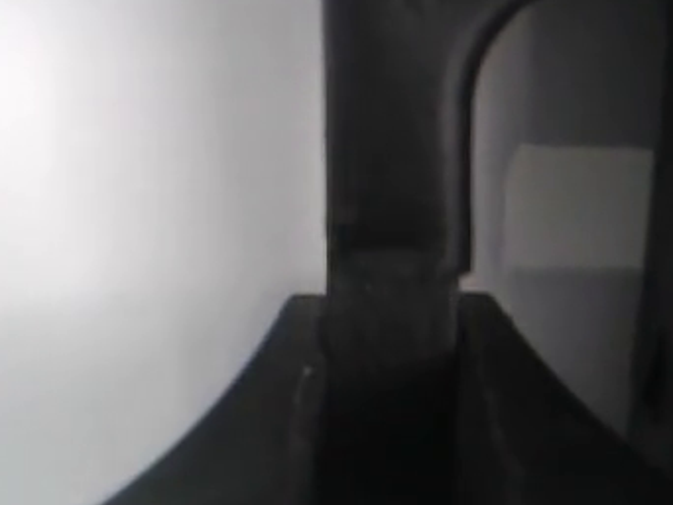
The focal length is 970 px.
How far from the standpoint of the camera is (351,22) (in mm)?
88

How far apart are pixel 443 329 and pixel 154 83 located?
52 mm

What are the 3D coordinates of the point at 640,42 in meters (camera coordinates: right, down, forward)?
(0.039, -0.027, 0.121)

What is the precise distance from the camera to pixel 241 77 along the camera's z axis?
0.408 ft

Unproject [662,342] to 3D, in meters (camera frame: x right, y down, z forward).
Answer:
(0.042, 0.011, 0.124)

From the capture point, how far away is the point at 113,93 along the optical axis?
0.413ft

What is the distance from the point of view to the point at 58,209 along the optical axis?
0.435 feet

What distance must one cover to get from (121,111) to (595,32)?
62mm

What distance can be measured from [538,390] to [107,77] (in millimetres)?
68

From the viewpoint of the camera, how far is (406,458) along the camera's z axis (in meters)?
0.11

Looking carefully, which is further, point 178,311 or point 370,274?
point 178,311

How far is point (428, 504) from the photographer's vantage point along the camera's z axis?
0.11 meters

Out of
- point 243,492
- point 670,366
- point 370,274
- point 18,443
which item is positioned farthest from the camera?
point 18,443

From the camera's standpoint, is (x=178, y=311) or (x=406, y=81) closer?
(x=406, y=81)

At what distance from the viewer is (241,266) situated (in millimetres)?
135

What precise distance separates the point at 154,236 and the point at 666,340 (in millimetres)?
68

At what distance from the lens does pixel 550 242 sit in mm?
132

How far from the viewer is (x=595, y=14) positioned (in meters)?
0.12

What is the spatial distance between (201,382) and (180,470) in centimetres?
6.3

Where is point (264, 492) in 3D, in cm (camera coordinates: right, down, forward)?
(-0.5, 1.8, 7.5)

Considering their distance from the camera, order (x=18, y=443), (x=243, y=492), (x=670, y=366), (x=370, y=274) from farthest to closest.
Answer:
1. (x=18, y=443)
2. (x=670, y=366)
3. (x=370, y=274)
4. (x=243, y=492)

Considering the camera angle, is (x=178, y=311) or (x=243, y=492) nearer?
(x=243, y=492)

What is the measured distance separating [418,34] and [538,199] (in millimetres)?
48
